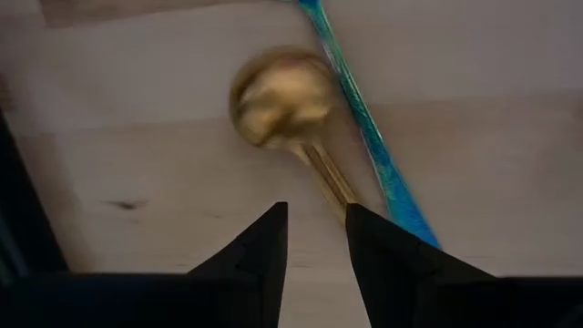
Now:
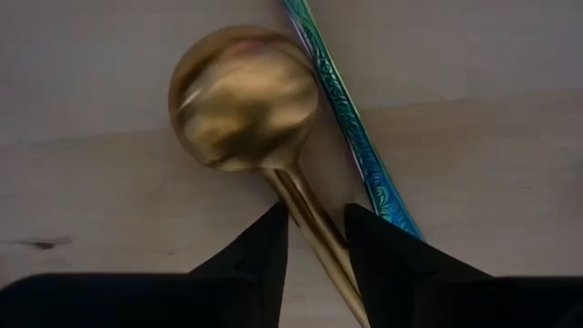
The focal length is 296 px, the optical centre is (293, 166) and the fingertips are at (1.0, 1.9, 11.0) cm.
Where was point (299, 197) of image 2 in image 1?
[320, 162]
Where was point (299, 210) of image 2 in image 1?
[320, 174]
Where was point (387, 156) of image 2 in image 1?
[391, 140]
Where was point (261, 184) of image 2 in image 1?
[292, 158]
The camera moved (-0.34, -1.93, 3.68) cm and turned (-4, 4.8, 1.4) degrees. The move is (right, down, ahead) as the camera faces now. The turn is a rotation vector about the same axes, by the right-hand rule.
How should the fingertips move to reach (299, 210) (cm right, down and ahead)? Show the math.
In image 1: (320, 174)
Lens distortion: small
Without the rotation = (320, 174) rotated by (4, -4.8, -1.4) degrees = (295, 153)
Parallax in y = 153 − 210 = -57 px
Pixels from centre = 153 − 166 = -13 px
Depth = (focal length × move down − pixels from centre × move ahead) ÷ parallax = (296 × (-1.93) − (-13) × 3.68) ÷ (-57) = (-571.28 − (-47.84)) ÷ (-57) = -523.44 ÷ (-57) = 9.2 cm
Right of the camera = (x − centre x) × depth ÷ focal length = (299 − 293) × 9.2 ÷ 296 = 0.2 cm
Down from the camera = (y − centre y) × depth ÷ focal length = (210 − 166) × 9.2 ÷ 296 = 1.4 cm
Offset = (right, down, depth) − fingertips = (0.2, 1.4, 9.2) − (1.0, 1.9, 11.0) = (-0.8, -0.5, -1.8) cm
Would closing now pinch that exact spot? maybe
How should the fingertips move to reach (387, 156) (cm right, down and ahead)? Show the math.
In image 1: (391, 140)
Lens distortion: small
Without the rotation = (391, 140) rotated by (4, -4.8, -1.4) degrees = (364, 118)
Parallax in y = 118 − 156 = -38 px
Pixels from centre = 118 − 166 = -48 px
Depth = (focal length × move down − pixels from centre × move ahead) ÷ parallax = (296 × (-1.93) − (-48) × 3.68) ÷ (-38) = (-571.28 − (-176.64)) ÷ (-38) = -394.64 ÷ (-38) = 10.4 cm
Right of the camera = (x − centre x) × depth ÷ focal length = (387 − 293) × 10.4 ÷ 296 = 3.3 cm
Down from the camera = (y − centre y) × depth ÷ focal length = (156 − 166) × 10.4 ÷ 296 = -0.4 cm
Offset = (right, down, depth) − fingertips = (3.3, -0.4, 10.4) − (1.0, 1.9, 11.0) = (2.3, -2.3, -0.6) cm
Would closing now pinch that exact spot? no
